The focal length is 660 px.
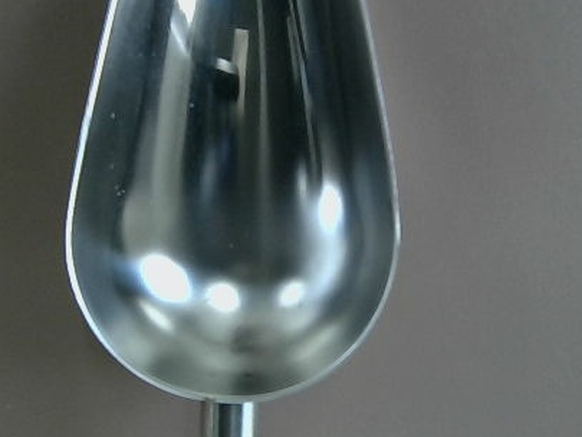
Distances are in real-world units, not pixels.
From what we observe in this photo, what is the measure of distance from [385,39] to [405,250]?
0.243ft

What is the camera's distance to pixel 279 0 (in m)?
0.207

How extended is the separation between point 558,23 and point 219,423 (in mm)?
185

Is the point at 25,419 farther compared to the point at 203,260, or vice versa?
the point at 25,419

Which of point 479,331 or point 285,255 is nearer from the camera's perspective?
point 285,255

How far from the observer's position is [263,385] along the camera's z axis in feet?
0.692

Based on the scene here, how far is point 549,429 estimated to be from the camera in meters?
0.251

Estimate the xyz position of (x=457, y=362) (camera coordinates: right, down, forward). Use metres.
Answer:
(0.062, 0.054, 0.247)

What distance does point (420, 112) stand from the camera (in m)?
0.231

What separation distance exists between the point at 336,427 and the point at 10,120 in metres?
0.164

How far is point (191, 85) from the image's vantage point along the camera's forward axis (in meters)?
0.209

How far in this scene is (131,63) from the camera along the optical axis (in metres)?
0.207

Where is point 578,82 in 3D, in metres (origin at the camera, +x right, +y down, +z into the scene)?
(0.098, -0.046, 0.229)

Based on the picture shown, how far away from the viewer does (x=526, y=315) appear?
243mm

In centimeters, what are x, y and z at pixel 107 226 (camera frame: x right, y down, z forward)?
(-5.9, 0.3, 21.2)

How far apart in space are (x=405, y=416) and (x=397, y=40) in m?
0.137

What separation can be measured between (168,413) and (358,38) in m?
0.153

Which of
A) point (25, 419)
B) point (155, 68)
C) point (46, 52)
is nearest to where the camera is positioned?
point (155, 68)

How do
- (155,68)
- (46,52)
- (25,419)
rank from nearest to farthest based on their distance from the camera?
(155,68)
(46,52)
(25,419)

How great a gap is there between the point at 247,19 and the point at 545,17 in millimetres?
100

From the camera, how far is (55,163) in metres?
0.235

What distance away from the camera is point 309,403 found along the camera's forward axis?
25.0 cm

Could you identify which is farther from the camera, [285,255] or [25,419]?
[25,419]
